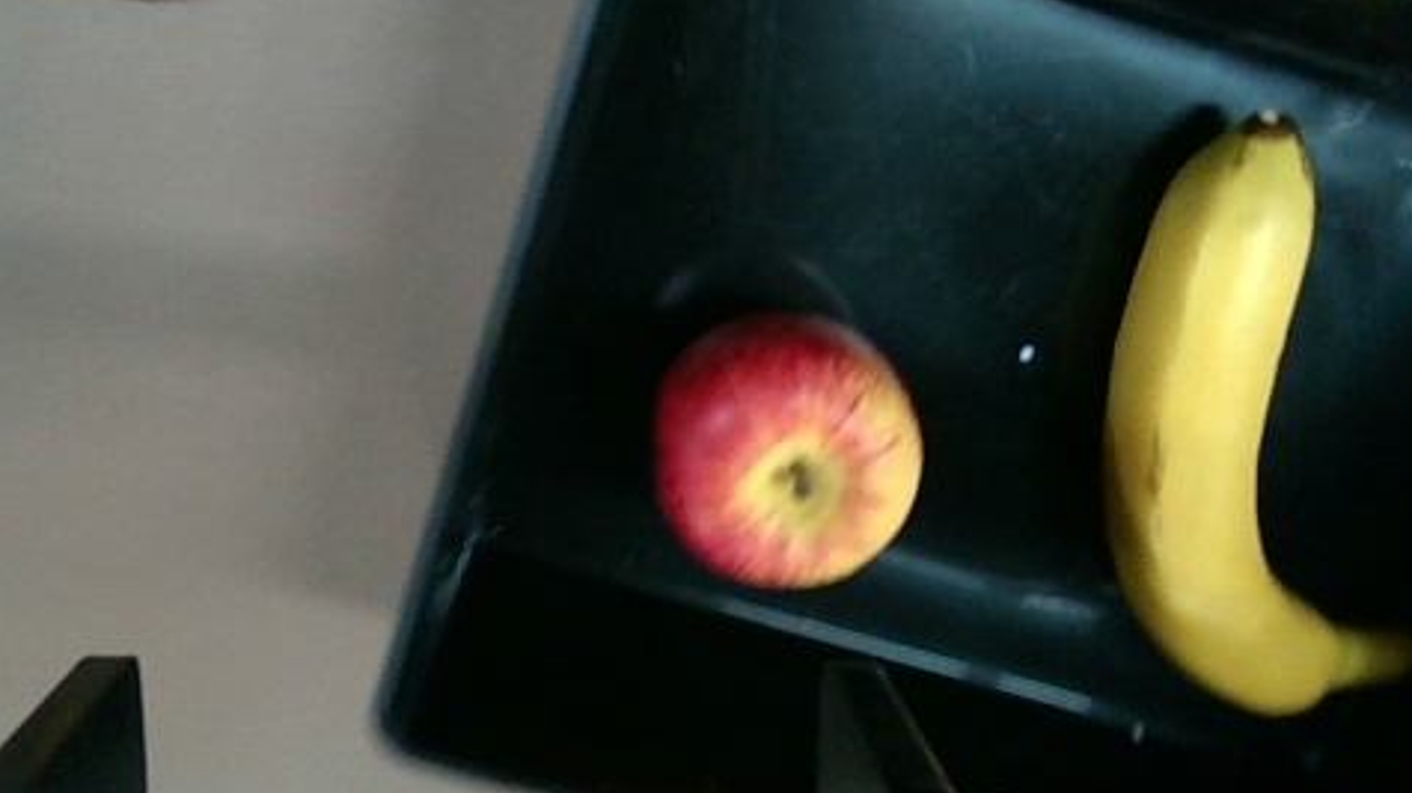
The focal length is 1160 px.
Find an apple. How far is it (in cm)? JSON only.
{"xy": [786, 417], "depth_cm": 29.2}
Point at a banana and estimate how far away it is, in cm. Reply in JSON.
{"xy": [1229, 247], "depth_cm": 30.4}
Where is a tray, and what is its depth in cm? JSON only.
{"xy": [896, 69], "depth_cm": 33.1}
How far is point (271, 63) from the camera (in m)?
0.34
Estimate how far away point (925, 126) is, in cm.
33.5
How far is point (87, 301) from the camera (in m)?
0.37
